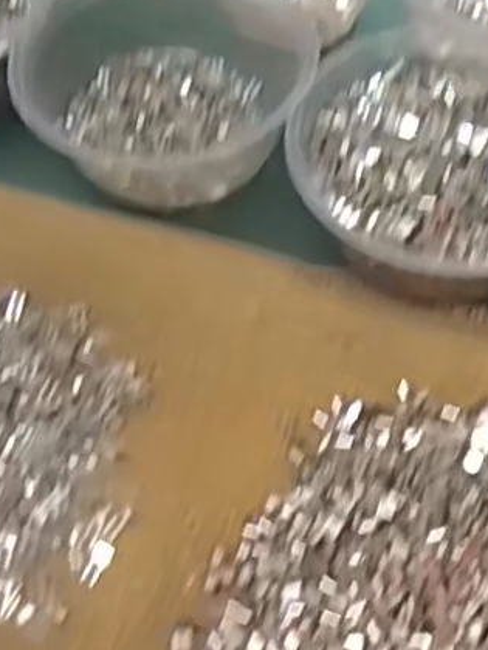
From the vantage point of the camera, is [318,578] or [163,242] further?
[163,242]

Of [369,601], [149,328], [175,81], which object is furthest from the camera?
[175,81]

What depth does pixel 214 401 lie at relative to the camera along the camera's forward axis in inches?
15.69

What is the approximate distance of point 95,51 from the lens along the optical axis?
1.565 feet

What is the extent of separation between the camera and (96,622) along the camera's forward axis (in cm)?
35.5

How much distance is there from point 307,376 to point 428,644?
116mm

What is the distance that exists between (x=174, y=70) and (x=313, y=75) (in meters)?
0.096

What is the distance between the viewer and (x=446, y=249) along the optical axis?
384mm

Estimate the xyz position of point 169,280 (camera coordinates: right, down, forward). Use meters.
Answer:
(-0.033, -0.020, 0.436)

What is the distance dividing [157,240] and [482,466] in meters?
0.177

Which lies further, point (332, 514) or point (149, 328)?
point (149, 328)

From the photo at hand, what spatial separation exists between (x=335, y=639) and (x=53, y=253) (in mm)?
208

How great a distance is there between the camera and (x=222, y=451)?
1.266 feet

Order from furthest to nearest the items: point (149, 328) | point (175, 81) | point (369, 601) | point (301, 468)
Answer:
point (175, 81) > point (149, 328) > point (301, 468) > point (369, 601)

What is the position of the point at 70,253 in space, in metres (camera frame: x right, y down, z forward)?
(-0.078, -0.033, 0.441)

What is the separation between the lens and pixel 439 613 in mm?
340

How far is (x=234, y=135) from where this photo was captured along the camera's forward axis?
0.470 m

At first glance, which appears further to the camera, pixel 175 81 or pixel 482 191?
pixel 175 81

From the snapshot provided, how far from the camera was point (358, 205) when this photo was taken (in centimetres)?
39.4

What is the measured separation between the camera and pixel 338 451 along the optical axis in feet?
1.238

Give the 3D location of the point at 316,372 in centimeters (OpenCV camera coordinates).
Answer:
(3.0, 1.9, 40.6)

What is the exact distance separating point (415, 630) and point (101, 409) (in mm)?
146

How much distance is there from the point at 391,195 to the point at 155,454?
0.139 meters
